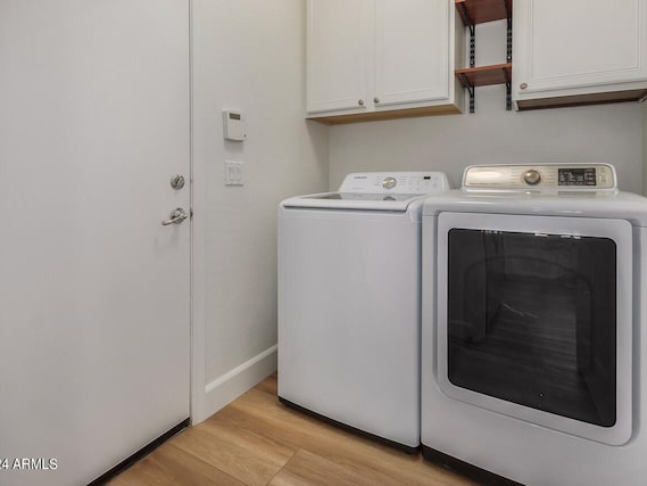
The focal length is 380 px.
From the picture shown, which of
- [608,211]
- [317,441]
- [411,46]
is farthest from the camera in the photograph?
[411,46]

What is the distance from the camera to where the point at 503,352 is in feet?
4.09

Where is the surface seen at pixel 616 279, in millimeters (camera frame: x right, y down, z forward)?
(844, 105, 1057)

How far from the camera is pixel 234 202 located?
1850 millimetres

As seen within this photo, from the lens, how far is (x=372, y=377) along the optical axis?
151cm

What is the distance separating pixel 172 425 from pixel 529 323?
1.45 metres

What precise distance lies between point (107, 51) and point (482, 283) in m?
1.48

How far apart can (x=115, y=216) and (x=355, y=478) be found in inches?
49.5

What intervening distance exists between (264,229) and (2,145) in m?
1.15

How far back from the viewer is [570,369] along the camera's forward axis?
114 cm

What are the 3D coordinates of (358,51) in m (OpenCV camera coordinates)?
(0.19, -1.03, 2.05)

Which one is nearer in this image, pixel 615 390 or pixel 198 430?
pixel 615 390

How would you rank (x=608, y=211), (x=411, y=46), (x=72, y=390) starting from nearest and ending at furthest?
(x=608, y=211), (x=72, y=390), (x=411, y=46)

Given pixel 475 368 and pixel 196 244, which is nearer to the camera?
pixel 475 368

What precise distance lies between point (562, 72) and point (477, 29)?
62 cm

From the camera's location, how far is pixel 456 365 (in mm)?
1332

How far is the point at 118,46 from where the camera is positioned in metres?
1.33

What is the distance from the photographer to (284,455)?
4.90ft

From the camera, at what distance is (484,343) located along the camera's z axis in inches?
50.2

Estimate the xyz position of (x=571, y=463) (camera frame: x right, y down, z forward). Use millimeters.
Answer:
(774, 688, 1153)

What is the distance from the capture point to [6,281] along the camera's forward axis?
43.0 inches

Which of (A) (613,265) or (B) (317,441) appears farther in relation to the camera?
(B) (317,441)

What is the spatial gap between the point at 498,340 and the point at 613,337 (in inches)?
12.5
